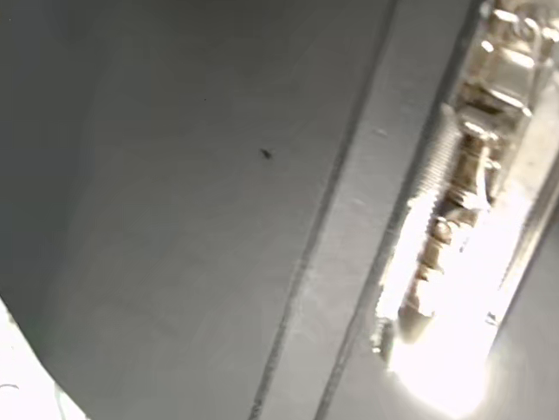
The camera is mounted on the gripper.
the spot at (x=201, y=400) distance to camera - 21.9 centimeters
